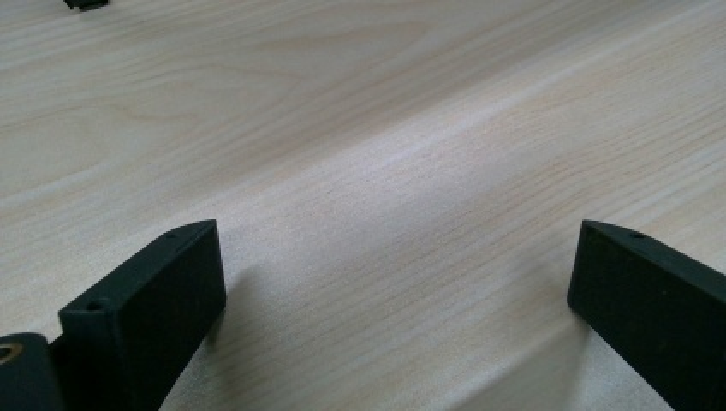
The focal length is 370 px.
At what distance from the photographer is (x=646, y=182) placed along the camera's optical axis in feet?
0.497

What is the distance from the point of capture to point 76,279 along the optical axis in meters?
0.133

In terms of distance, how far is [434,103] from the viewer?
0.170 meters

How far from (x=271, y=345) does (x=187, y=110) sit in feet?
0.370

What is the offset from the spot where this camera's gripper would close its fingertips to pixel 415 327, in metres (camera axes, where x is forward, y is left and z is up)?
(0.012, -0.008, -0.034)

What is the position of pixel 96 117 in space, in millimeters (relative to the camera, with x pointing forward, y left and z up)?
(168, 122, 40)

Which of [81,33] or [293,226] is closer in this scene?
[293,226]

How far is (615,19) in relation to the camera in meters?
0.199

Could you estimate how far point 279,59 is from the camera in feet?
0.605

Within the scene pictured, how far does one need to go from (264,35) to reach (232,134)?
0.214 feet

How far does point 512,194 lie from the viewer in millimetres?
148

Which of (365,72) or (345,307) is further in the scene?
(365,72)

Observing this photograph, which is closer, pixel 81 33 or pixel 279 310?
pixel 279 310

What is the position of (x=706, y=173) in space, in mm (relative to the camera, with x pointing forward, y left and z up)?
(154, -143, 13)

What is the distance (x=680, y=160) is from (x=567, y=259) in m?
0.074

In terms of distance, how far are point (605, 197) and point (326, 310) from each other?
0.118 m

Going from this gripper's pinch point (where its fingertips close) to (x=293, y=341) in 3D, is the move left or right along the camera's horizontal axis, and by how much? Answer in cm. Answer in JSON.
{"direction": "left", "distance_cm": 3.3}

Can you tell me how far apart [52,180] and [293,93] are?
0.352 feet

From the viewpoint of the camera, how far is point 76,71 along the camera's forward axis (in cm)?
18.2

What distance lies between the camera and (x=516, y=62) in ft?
0.599

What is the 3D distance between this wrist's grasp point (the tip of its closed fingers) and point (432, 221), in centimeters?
3.4

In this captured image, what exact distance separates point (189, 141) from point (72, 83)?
0.074 m

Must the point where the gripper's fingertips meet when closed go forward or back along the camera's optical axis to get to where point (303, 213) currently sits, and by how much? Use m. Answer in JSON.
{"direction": "forward", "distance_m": 0.031}

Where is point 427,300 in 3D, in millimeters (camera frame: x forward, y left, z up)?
(130, -22, -33)

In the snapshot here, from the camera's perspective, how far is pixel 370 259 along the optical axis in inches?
5.36
